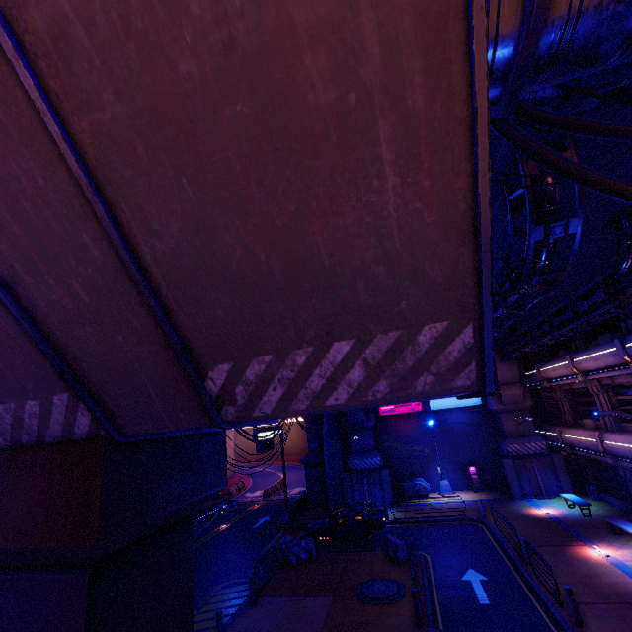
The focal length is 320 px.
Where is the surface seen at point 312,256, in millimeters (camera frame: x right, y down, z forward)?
(-28, -490, 2594)

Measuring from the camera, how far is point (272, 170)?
2.31 metres

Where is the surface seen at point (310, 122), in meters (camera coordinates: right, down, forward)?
(-0.04, -1.31, 2.15)

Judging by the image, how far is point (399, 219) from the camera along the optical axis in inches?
94.2

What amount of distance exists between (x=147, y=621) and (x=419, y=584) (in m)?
13.7

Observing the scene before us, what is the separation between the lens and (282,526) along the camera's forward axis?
23.9 m

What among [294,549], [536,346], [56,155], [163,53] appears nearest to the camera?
[163,53]

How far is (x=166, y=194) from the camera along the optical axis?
8.10 feet

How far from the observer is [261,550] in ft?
66.9

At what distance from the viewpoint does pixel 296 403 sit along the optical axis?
3381 mm

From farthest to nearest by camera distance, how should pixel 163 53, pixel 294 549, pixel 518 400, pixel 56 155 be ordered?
pixel 518 400
pixel 294 549
pixel 56 155
pixel 163 53

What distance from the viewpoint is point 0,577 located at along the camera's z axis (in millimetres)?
4230

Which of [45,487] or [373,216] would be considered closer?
[373,216]

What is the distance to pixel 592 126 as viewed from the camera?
3980 mm

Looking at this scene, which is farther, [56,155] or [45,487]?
[45,487]

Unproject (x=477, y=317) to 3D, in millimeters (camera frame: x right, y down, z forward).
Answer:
(1384, 13, 2709)

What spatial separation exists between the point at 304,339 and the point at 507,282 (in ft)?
33.7

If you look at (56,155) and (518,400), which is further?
(518,400)

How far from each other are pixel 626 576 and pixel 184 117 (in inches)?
811

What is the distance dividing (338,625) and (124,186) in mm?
15815

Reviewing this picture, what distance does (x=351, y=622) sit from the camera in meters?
11.9

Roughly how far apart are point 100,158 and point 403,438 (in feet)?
105

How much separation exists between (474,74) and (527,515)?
2624 cm
